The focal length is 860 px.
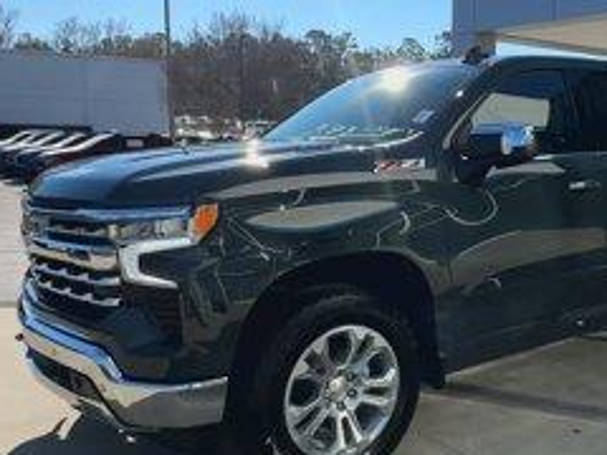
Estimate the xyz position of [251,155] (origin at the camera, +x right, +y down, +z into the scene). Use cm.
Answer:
(-22, -33, 397)

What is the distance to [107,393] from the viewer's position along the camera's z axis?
3.52 m

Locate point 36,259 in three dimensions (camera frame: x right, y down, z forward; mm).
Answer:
(-1212, 144, 4175)

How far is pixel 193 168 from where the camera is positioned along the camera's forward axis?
3.71 m

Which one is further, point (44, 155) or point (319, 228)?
point (44, 155)

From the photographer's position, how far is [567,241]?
15.0ft

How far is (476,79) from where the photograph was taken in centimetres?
435

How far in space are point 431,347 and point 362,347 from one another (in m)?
0.44

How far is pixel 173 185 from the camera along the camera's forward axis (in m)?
3.51

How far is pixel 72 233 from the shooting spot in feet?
12.5

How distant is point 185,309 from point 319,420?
32.4 inches

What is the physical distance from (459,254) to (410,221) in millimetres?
346

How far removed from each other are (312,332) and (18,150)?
2699cm

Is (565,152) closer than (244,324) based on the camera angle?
No

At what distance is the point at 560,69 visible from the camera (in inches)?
189

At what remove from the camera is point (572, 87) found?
4855mm

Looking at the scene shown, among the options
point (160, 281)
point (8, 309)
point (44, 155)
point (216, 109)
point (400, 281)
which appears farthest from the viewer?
point (216, 109)

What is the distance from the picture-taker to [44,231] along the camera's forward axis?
160 inches

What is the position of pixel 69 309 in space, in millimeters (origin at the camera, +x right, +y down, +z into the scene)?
(-998, 355, 3913)

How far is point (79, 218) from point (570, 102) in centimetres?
279

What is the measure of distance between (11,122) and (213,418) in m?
47.5

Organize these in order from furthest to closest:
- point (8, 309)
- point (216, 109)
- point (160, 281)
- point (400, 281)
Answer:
1. point (216, 109)
2. point (8, 309)
3. point (400, 281)
4. point (160, 281)

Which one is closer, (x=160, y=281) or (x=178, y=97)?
(x=160, y=281)
